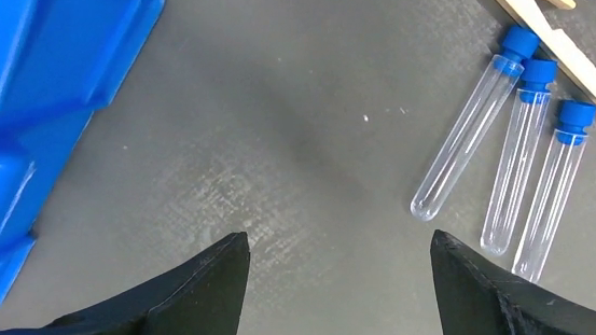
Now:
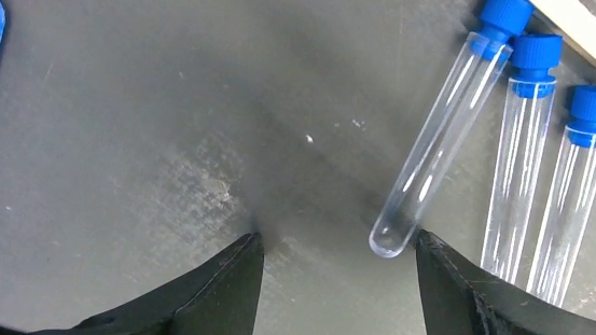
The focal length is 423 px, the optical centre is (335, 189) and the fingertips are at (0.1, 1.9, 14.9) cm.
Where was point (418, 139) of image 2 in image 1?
[452, 131]
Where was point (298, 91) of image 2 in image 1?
[361, 81]
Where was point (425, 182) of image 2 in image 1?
[453, 163]
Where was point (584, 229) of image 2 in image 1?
[562, 213]
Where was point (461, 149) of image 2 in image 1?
[482, 140]
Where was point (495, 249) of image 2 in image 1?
[493, 221]
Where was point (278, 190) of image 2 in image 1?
[337, 155]
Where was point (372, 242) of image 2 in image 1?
[412, 206]
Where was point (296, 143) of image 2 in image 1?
[355, 121]
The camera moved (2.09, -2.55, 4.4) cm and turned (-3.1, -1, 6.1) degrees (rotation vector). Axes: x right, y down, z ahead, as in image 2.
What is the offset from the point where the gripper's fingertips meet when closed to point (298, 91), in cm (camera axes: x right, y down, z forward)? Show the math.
Same point in image 1: (361, 81)
Lens distortion: small
Corrected for the turn = (361, 81) rotated by (3.1, 1, -6.1) degrees = (356, 54)
Disparity in x = 356 - 298 = 58 px
Pixels from centre = 356 - 335 = 21 px
Depth = (focal length * move right - pixels from centre * move ahead) / disparity = (423 * 2.09 - 21 * 4.4) / 58 = (884.07 - 92.4) / 58 = 791.67 / 58 = 13.6 cm
Right of the camera = (x - centre x) * depth / focal length = (298 - 335) * 13.6 / 423 = -1.2 cm
Down from the camera = (y - centre y) * depth / focal length = (91 - 189) * 13.6 / 423 = -3.2 cm
From the fingertips = (right, down, depth) - fingertips = (-1.2, -3.2, 13.6) - (0.1, 1.9, 14.9) = (-1.3, -5.1, -1.3) cm
Between the fingers? no
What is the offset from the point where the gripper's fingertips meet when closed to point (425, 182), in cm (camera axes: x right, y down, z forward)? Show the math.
Same point in image 1: (453, 163)
Lens distortion: small
Corrected for the turn = (453, 163) rotated by (3.1, 1, -6.1) degrees = (457, 127)
Disparity in y = 127 - 182 = -55 px
Pixels from centre = 127 - 189 = -62 px
Depth = (focal length * move down - pixels from centre * move ahead) / disparity = (423 * (-2.55) - (-62) * 4.4) / (-55) = (-1078.65 - (-272.8)) / (-55) = -805.85 / (-55) = 14.7 cm
Right of the camera = (x - centre x) * depth / focal length = (425 - 335) * 14.7 / 423 = 3.1 cm
Down from the camera = (y - centre y) * depth / focal length = (182 - 189) * 14.7 / 423 = -0.2 cm
From the fingertips = (right, down, depth) - fingertips = (3.1, -0.2, 14.7) - (0.1, 1.9, 14.9) = (3.0, -2.1, -0.2) cm
Between the fingers? no
